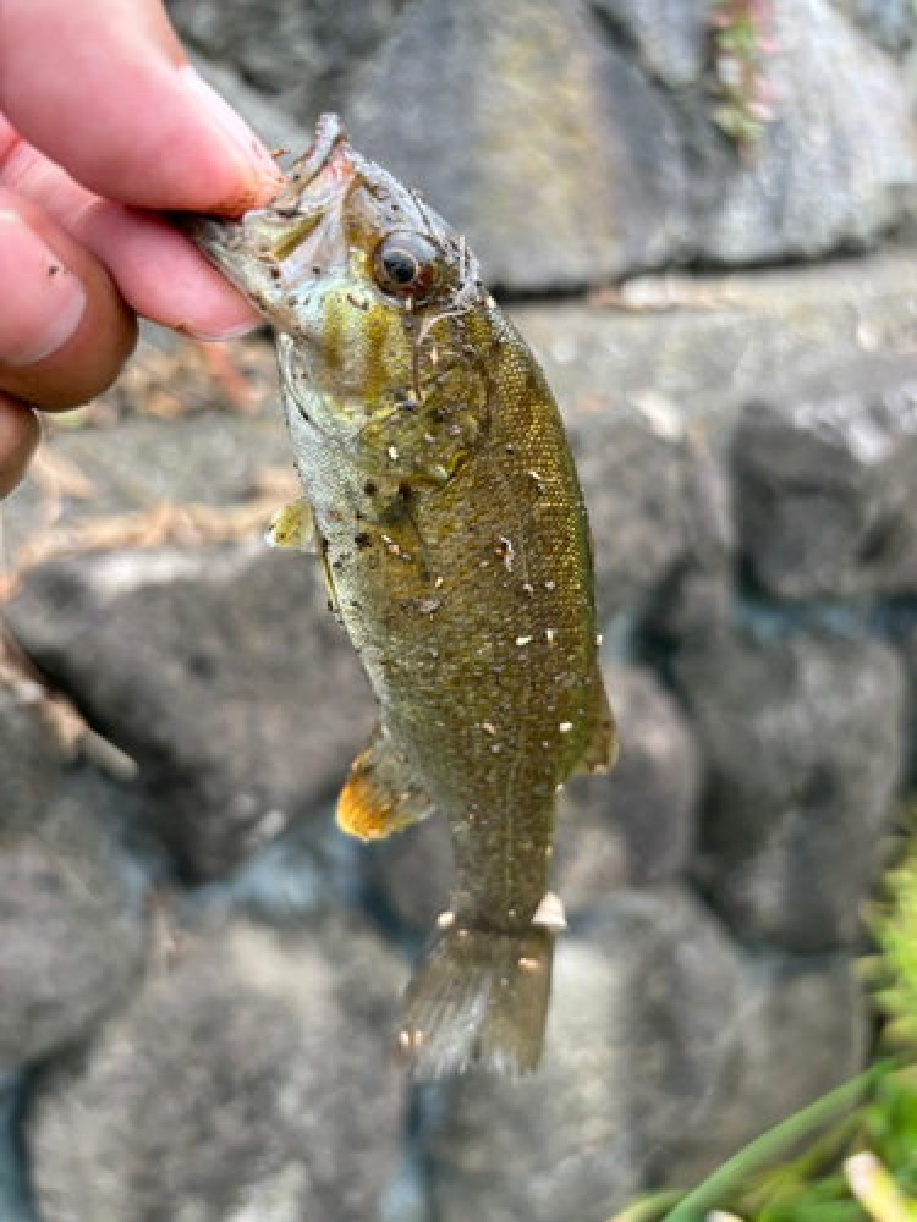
Q: Which one's nearer, point [304, 775] or the gray rock at [629, 800]?
A: point [304, 775]
Q: Range to the rough stone block at [793, 780]? A rough figure will do.
A: ~945 millimeters
Q: Let me know the depth of point [693, 1000]. A rough figure will do.
A: ~940 millimeters
Q: What's the distance to point [106, 289] from the camera position? A rough figure will do.
A: ~535 millimeters
